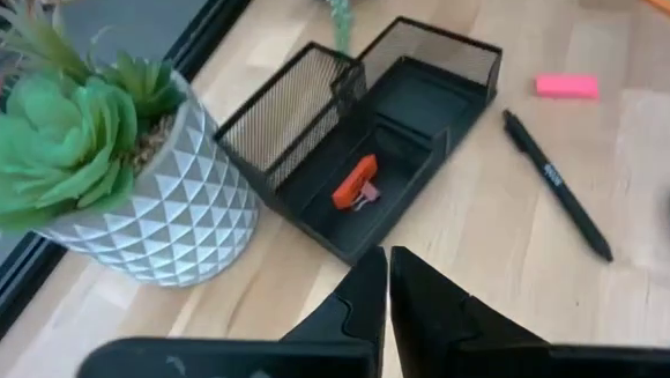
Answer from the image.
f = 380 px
How far into the scene is the spot at [600, 221], counting from the camera? Roughly is fine.
Answer: It's 262 millimetres away.
How much more distant from the viewpoint is the spot at [225, 31] than the spot at [522, 191]? Roughly is fine.
Answer: That's about 185 millimetres.
From the camera's point of view, is the spot at [125, 180] or the spot at [253, 201] farther away?
Answer: the spot at [253, 201]
I want to know how far the spot at [522, 191] is from the spot at [608, 169]. Roughly is fine.
Answer: About 66 millimetres.
